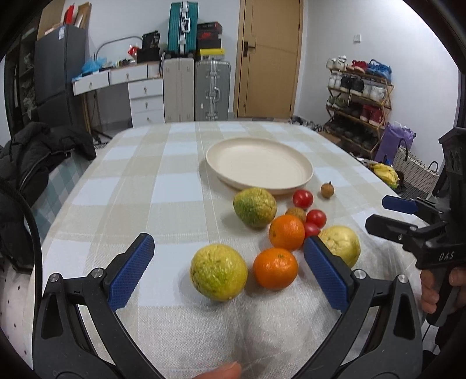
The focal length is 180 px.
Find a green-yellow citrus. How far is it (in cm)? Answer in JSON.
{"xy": [255, 207], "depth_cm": 19.1}
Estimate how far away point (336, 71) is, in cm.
131.5
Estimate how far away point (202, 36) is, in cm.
133.7
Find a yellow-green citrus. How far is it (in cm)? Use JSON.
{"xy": [218, 273], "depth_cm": 11.9}
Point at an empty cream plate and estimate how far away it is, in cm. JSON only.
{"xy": [259, 166], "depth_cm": 33.7}
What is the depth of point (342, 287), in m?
0.056
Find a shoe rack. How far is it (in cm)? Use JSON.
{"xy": [358, 96], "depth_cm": 111.2}
